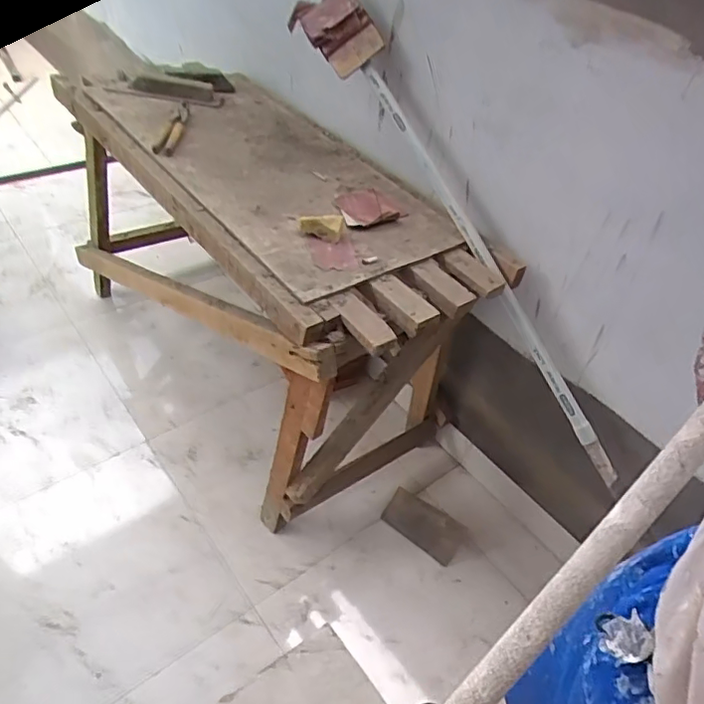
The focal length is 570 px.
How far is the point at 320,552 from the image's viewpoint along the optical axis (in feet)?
4.320

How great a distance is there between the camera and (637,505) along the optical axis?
352 millimetres

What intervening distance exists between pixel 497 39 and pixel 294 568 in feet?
3.623

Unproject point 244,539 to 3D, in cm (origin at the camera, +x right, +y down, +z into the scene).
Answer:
(-24.2, 42.0, 128.0)

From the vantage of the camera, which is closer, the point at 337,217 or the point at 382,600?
the point at 337,217

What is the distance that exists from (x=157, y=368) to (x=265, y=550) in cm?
65.3

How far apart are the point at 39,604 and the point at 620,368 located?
1223 millimetres

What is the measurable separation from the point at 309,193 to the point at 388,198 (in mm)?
159

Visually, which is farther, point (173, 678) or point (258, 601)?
point (258, 601)

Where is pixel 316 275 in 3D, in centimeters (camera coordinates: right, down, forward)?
(-5.9, -12.6, 94.7)

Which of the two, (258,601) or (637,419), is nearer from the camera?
(637,419)

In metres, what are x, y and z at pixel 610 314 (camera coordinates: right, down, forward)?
(0.461, -0.067, 1.019)

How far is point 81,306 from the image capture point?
180.5cm

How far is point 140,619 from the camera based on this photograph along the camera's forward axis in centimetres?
114.2

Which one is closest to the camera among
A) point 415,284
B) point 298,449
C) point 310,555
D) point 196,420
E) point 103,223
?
point 415,284

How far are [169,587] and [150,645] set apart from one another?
0.121 metres

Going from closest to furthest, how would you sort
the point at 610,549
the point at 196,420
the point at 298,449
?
the point at 610,549 < the point at 298,449 < the point at 196,420

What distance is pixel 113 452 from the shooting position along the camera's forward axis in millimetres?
1416

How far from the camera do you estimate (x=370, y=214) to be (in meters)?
1.092

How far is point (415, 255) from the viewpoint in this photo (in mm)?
1036

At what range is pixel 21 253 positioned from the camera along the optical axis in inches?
80.24

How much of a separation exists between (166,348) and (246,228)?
0.739 metres

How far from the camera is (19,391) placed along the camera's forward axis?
1.543 metres
